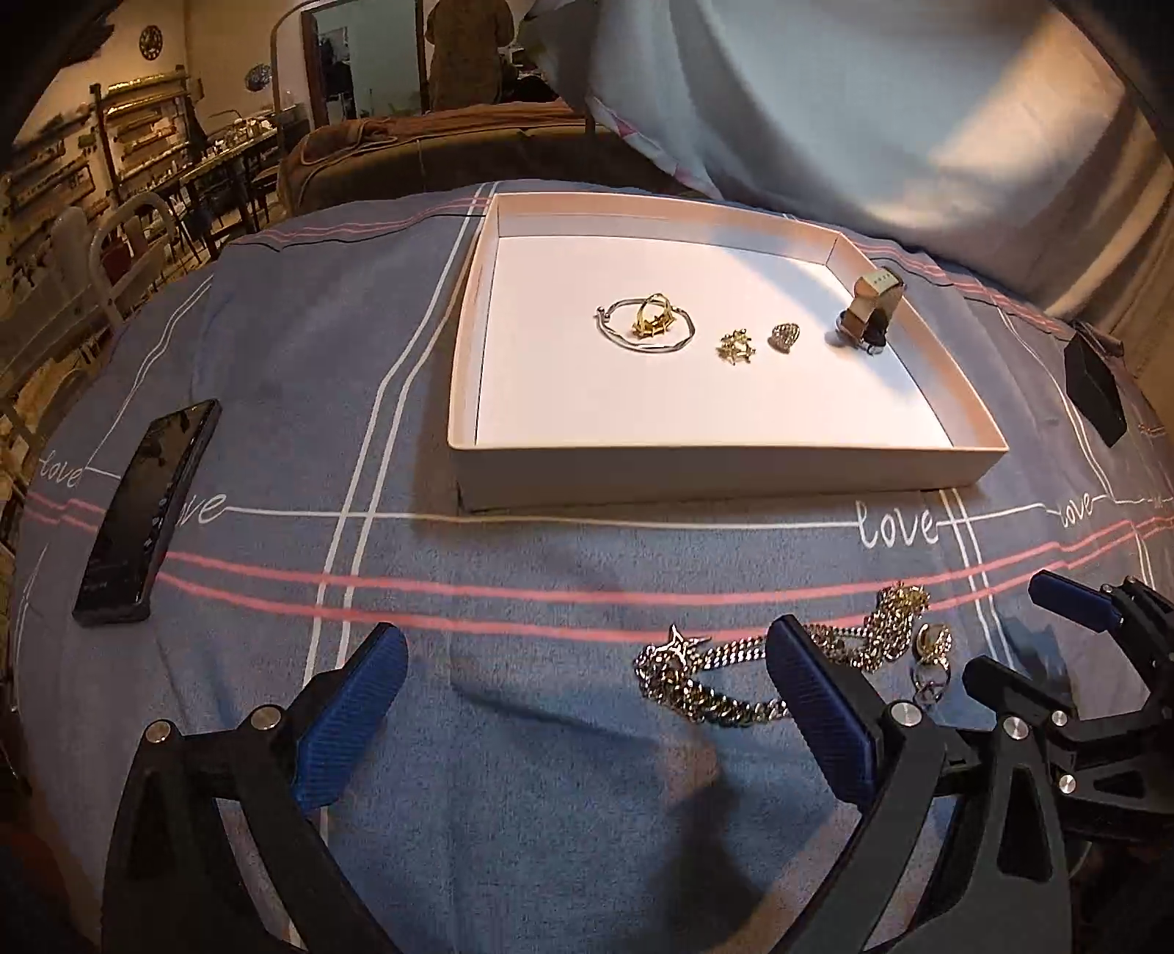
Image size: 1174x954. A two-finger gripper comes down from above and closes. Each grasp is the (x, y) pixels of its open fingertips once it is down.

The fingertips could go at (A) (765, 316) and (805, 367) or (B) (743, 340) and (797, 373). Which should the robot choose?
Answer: A

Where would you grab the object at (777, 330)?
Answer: [[781, 364], [789, 317]]

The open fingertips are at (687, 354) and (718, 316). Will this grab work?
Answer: No

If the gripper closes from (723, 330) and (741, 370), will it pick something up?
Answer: Yes

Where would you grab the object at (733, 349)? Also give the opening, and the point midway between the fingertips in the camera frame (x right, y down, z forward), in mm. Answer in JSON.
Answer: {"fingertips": [[691, 341], [777, 357]], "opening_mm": 52, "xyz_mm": [84, -82, 235]}

